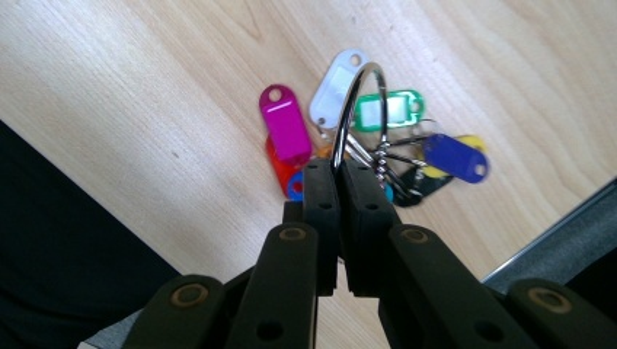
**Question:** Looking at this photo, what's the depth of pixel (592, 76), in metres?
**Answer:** 0.204 m

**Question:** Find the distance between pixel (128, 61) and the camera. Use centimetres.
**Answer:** 16.9 cm

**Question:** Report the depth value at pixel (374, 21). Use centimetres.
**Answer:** 17.9 cm

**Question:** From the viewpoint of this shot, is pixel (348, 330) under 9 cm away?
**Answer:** no

